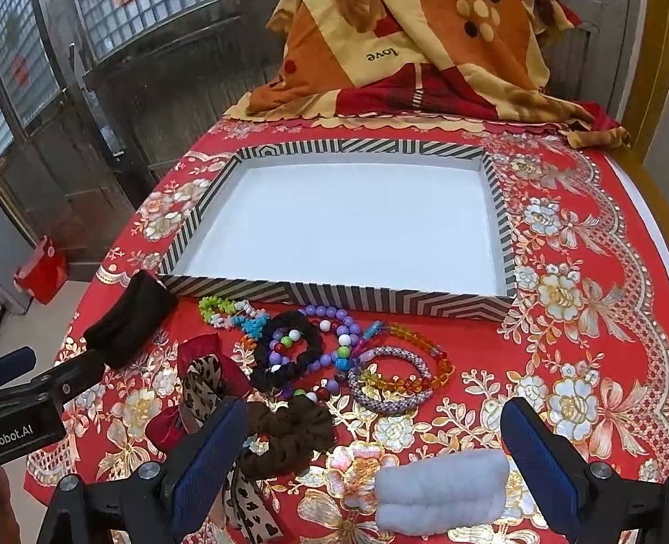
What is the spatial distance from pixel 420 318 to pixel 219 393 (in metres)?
0.170

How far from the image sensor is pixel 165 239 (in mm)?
396

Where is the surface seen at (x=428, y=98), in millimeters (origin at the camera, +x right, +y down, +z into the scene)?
(151, -301, 486)

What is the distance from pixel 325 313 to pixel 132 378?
20.9 centimetres

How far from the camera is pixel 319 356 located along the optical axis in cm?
24.4

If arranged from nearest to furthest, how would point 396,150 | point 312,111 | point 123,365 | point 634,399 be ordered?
point 634,399, point 123,365, point 396,150, point 312,111

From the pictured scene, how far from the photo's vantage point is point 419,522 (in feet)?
0.459

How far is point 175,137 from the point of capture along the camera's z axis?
39.43 inches

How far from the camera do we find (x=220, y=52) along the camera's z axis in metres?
0.733

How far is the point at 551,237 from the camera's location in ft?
0.963

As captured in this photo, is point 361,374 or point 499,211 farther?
point 499,211

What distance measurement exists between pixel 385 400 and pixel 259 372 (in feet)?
0.323

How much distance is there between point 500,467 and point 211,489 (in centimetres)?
15.5

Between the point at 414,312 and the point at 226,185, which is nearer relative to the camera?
the point at 414,312

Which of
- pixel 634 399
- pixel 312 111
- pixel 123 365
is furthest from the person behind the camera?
pixel 312 111

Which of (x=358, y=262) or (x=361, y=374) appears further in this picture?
(x=358, y=262)

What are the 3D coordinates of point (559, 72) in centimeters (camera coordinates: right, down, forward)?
(52.5, -52.1, 55.0)

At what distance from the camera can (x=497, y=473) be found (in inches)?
5.53

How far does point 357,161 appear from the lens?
41.0 cm

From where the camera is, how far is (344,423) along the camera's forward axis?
21.6 cm

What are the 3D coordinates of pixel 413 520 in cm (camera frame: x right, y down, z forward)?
(4.2, 14.0, 14.1)

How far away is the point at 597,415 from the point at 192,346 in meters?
0.347

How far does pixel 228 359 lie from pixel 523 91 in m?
0.589
